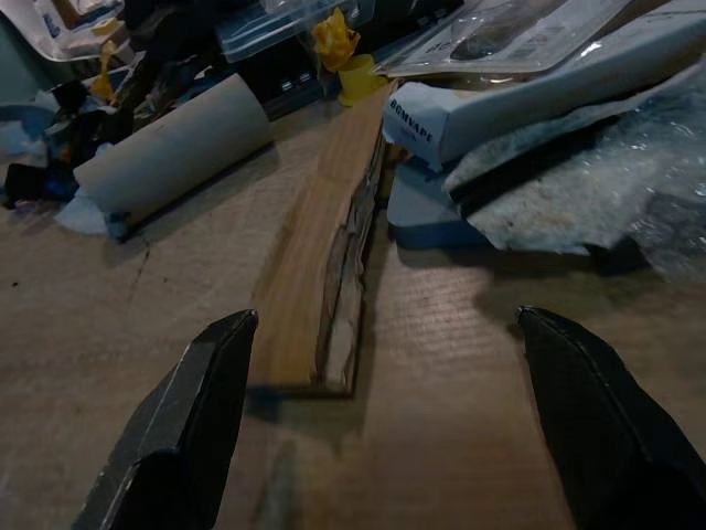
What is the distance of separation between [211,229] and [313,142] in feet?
0.26

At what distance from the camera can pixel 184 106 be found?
257 millimetres

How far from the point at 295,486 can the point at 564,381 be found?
68mm

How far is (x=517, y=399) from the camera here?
0.11m

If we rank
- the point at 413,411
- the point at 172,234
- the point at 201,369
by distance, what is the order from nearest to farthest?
the point at 201,369, the point at 413,411, the point at 172,234

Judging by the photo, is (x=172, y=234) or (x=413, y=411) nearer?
(x=413, y=411)

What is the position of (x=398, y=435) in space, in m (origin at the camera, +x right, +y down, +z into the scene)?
(0.011, 0.043, 0.110)

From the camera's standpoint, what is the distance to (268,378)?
12.0cm

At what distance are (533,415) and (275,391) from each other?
0.214 ft

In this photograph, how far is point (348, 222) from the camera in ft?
0.51

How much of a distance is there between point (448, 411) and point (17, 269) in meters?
0.28

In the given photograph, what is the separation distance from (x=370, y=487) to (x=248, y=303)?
0.263 feet

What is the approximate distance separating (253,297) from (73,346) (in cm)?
8.7

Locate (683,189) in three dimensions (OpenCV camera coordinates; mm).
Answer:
(77, -17, 104)

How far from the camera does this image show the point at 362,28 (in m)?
0.28

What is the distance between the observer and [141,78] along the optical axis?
332 millimetres

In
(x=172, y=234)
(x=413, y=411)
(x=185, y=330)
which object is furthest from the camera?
(x=172, y=234)

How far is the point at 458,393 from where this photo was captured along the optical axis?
0.11 meters

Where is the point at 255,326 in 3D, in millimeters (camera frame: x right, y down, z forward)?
(-23, 15, 105)

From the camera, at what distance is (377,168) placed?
0.19m

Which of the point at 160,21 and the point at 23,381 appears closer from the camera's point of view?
the point at 23,381

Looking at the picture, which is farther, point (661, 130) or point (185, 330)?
point (185, 330)

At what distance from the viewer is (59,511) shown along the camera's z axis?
12.4cm
